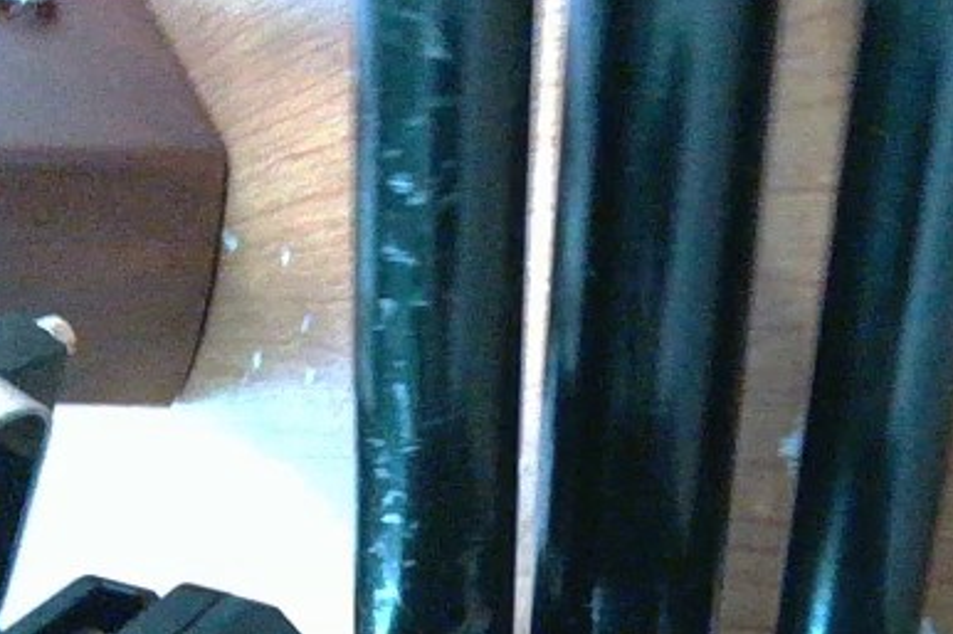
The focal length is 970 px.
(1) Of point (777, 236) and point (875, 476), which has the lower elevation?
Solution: point (777, 236)
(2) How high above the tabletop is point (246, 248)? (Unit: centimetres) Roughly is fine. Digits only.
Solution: 0
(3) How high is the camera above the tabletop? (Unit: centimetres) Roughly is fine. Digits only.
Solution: 9
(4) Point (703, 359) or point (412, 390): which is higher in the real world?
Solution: point (412, 390)
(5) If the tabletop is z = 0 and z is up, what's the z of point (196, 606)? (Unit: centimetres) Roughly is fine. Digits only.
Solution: 4
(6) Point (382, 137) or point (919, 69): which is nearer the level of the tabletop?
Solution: point (919, 69)
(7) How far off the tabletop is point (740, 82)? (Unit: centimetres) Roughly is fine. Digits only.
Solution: 3
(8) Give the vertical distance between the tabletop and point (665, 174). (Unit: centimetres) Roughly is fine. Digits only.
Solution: 4
